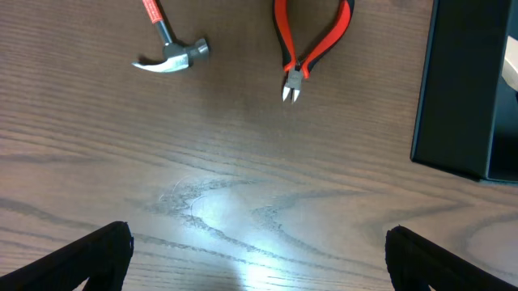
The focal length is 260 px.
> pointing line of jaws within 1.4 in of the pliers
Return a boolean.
false
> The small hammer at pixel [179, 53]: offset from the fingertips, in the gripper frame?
2.7 in to the left; 1.8 in up; 6.5 in forward
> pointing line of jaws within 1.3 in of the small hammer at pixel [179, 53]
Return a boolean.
false
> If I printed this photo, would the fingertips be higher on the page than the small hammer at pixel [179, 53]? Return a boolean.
false
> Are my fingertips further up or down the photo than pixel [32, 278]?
up
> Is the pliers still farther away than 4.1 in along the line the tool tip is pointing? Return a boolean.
true
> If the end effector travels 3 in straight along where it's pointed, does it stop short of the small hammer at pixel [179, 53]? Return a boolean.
true
